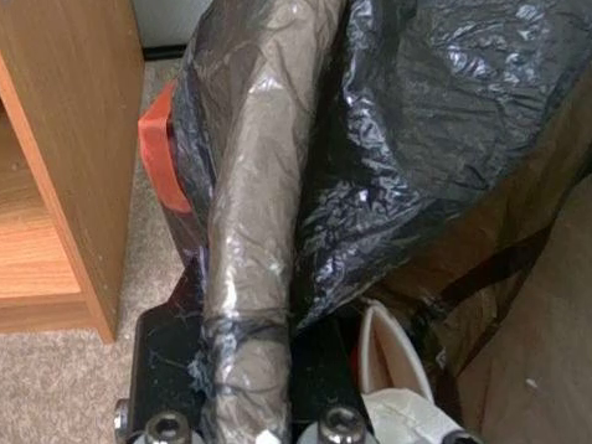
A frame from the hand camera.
**Question:** For this photo, is the spot at pixel (63, 76) or the spot at pixel (107, 298) closer to the camera?
**Answer:** the spot at pixel (63, 76)

**Question:** How much distance separates the camera from the spot at pixel (60, 293)?
**Answer:** about 53.0 centimetres

**Question:** Find the distance between the spot at pixel (36, 321) and the camera.
**Answer:** about 57.6 centimetres

